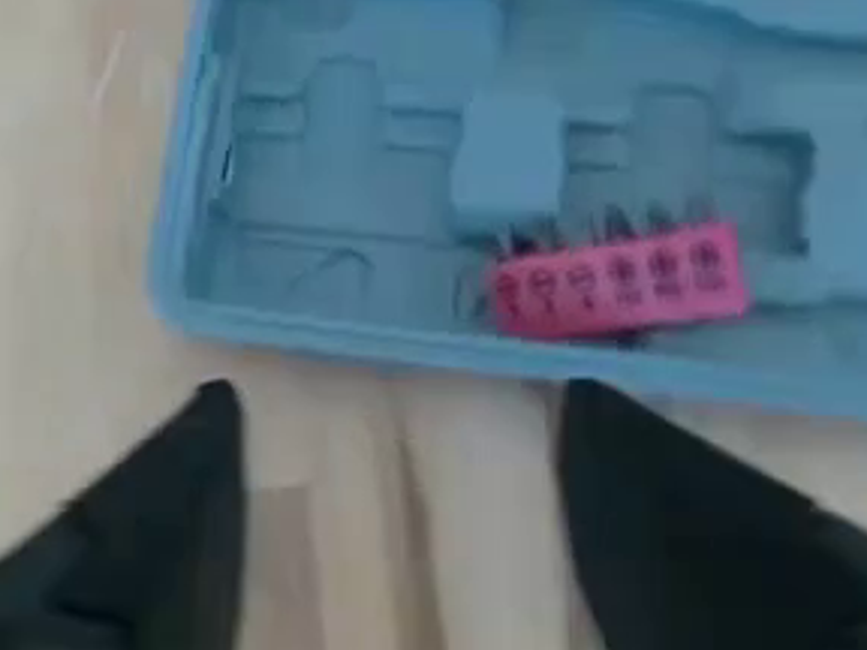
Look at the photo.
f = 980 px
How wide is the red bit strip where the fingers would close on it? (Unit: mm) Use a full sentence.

For the red bit strip, the width is 20mm.

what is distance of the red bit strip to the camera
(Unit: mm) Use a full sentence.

The camera is separated from the red bit strip by 197mm.

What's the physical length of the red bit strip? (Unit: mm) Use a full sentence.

Along its longest axis, the red bit strip measures 50mm.

